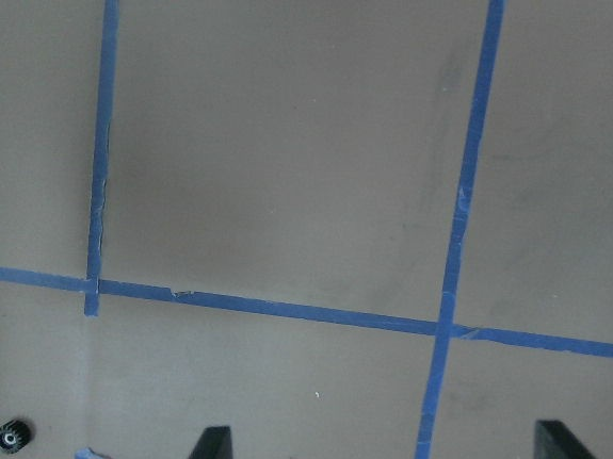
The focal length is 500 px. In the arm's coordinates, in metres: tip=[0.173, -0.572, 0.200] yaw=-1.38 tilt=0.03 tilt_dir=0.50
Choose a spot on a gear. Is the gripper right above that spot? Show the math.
Gear: at (15, 433)
Where the gripper would land: (364, 317)
Offset right in the image ≈ -0.253 m
Offset up in the image ≈ -0.081 m
Image right, in the arm's axes = (cos(yaw), sin(yaw)) = (cos(-1.38), sin(-1.38)) = (0.190, -0.982)
Image up, in the arm's axes = (-sin(yaw), cos(yaw)) = (0.982, 0.190)
Move = offset right × image right + offset up × image up = -0.253 × (0.190, -0.982) + (-0.081) × (0.982, 0.190) = (-0.128, 0.233) m
Goal = tip + move = (0.173, -0.572) + (-0.128, 0.233) = (0.045, -0.339) m
Distance to move = √((-0.128)² + 0.233²) = 0.266 m
Lined up (within 0.02 m)? 0.266 ≥ 0.02, so no
